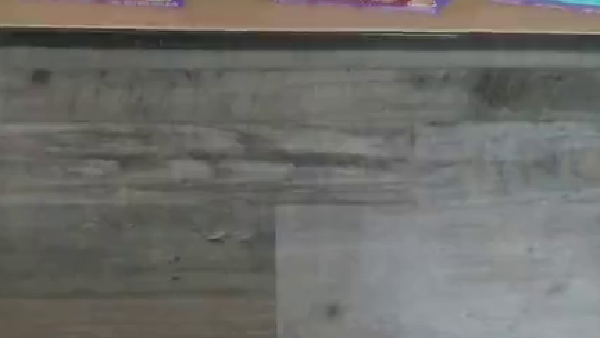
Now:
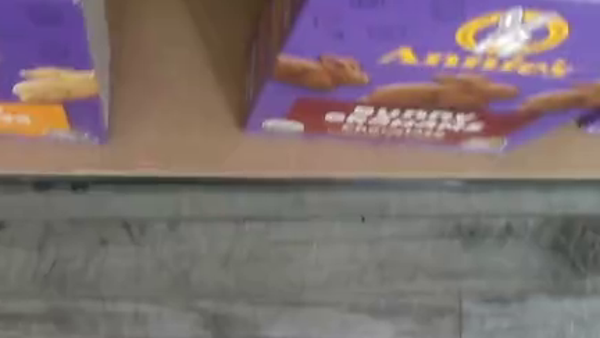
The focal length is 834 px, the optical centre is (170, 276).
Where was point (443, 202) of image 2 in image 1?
[403, 57]
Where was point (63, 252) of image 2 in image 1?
[145, 91]
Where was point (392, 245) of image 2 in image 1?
[367, 86]
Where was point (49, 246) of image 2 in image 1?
[136, 87]
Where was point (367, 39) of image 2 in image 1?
out of view
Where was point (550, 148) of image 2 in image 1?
[468, 10]
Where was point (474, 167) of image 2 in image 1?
[418, 23]
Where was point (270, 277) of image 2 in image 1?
[285, 108]
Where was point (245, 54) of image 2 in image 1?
out of view
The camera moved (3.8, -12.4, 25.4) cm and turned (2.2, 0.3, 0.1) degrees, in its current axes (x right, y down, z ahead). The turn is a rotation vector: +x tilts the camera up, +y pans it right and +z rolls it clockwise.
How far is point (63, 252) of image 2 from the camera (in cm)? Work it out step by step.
In image 1: (145, 91)
Lens distortion: small
With the camera's turn undone = (145, 91) rotated by (-2.2, -0.3, -0.1) degrees = (141, 124)
Disparity in y = 124 − 252 = -128 px
Pixels from centre = 124 − 276 = -152 px
Depth = (focal length × move down − pixels from centre × move ahead) / disparity = (834 × (-12.4) − (-152) × 25.4) / (-128) = (-10341.6 − (-3860.8)) / (-128) = -6480.8 / (-128) = 50.6 cm
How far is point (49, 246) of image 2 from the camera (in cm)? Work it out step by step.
In image 1: (136, 87)
Lens distortion: small
With the camera's turn undone = (136, 87) rotated by (-2.2, -0.3, -0.1) degrees = (132, 120)
Disparity in y = 120 − 246 = -126 px
Pixels from centre = 120 − 276 = -156 px
Depth = (focal length × move down − pixels from centre × move ahead) / disparity = (834 × (-12.4) − (-156) × 25.4) / (-126) = (-10341.6 − (-3962.4)) / (-126) = -6379.2 / (-126) = 50.6 cm
